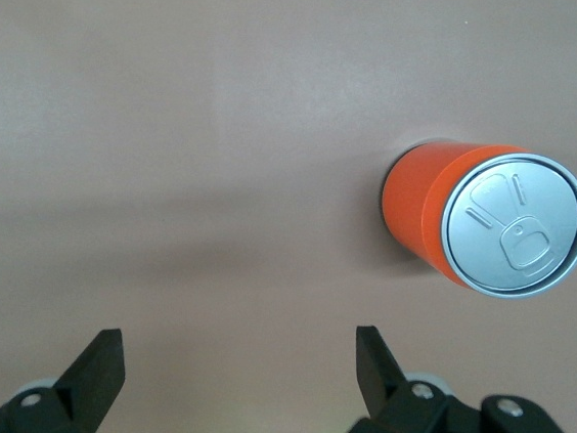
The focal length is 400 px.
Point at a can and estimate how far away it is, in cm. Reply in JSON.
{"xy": [494, 215], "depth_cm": 43.9}
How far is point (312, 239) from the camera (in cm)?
64.8
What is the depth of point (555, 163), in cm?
43.2
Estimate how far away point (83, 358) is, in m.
0.158
